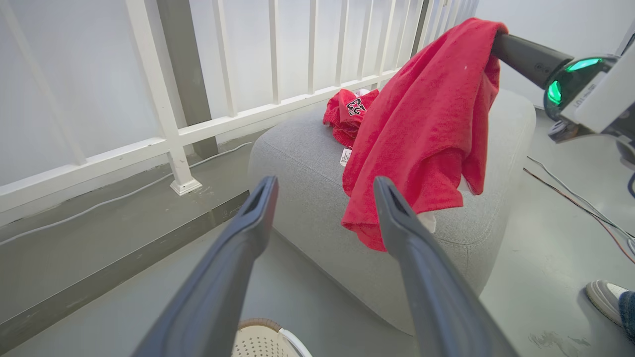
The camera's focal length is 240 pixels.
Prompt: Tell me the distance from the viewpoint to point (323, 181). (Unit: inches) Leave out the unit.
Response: 18.2

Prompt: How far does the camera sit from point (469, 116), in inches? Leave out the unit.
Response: 7.9

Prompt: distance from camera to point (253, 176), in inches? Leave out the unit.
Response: 23.3

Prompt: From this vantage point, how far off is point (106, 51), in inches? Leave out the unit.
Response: 26.5

